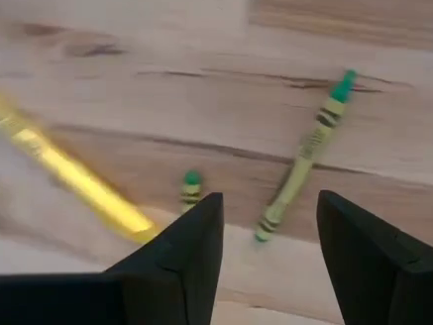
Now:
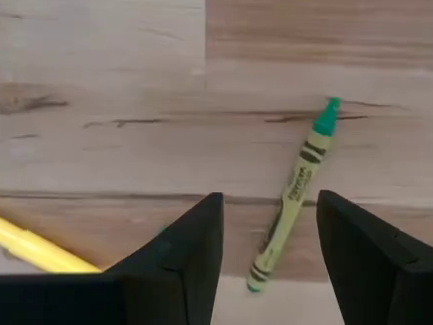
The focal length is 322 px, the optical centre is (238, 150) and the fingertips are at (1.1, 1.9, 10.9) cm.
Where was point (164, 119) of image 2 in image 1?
[203, 75]
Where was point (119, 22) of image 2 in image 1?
out of view
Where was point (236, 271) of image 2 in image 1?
[245, 223]
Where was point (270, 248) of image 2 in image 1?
[279, 200]
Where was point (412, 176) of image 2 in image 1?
[414, 152]
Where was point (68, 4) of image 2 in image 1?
out of view
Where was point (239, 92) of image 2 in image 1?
[270, 57]
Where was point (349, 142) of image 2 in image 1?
[360, 113]
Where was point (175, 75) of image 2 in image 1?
[218, 37]
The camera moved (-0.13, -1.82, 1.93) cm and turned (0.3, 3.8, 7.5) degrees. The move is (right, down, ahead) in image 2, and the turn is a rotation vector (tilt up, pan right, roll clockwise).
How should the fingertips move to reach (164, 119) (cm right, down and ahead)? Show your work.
In image 1: (203, 75)
Lens distortion: small
Corrected for the turn = (203, 75) rotated by (-0.3, -3.8, -7.5) degrees = (172, 83)
Parallax in y = 83 - 119 = -36 px
Pixels from centre = 83 - 150 = -67 px
Depth = (focal length * move down - pixels from centre * move ahead) / parallax = (322 * (-1.82) - (-67) * 1.93) / (-36) = (-586.04 - (-129.31)) / (-36) = -456.73 / (-36) = 12.7 cm
Right of the camera = (x - centre x) * depth / focal length = (164 - 238) * 12.7 / 322 = -2.9 cm
Down from the camera = (y - centre y) * depth / focal length = (119 - 150) * 12.7 / 322 = -1.2 cm
From the fingertips = (right, down, depth) - fingertips = (-2.9, -1.2, 12.7) - (1.1, 1.9, 10.9) = (-4.0, -3.1, 1.8) cm
Would the fingertips close on that exact spot? no
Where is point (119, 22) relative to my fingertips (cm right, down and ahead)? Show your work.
In image 1: out of view, so can't triangulate
Depth by eye: about 10.9 cm
Right of the camera = (x - centre x) * depth / focal length = (119 - 238) * 10.9 / 322 = -4.0 cm
Down from the camera = (y - centre y) * depth / focal length = (22 - 150) * 10.9 / 322 = -4.3 cm
From the fingertips = (right, down, depth) - fingertips = (-4.0, -4.3, 10.9) - (1.1, 1.9, 10.9) = (-5.1, -6.2, 0.0) cm
Would the fingertips close on that exact spot? no
